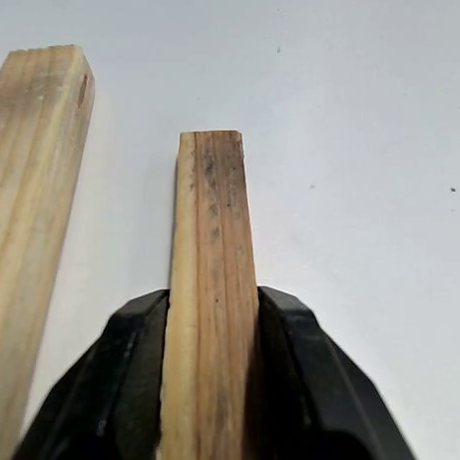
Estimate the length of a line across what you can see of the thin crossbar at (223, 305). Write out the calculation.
True span ≈ 2.6 cm
Endpoints: (169, 302), (258, 308)
Apparent span = √((258 − 169)² + (308 − 302)²) = 89 px
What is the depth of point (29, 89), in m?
0.130
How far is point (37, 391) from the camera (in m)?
0.091
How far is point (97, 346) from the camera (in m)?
0.067
